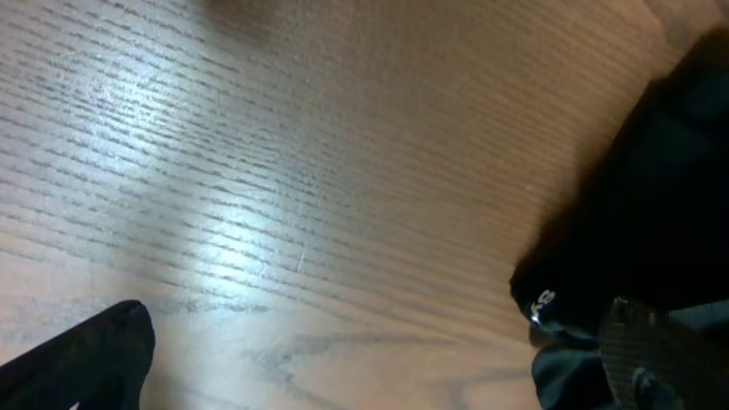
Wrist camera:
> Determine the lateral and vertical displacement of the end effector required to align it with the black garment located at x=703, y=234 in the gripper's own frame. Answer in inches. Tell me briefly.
Move the gripper 6.3 inches right and 2.5 inches down.
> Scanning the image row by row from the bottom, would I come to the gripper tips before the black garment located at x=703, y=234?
Yes.
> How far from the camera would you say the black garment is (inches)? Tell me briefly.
I'd say 9.1 inches.
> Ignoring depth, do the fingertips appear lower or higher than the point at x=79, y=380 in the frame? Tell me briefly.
In the frame, the fingertips appear higher than the point at x=79, y=380.
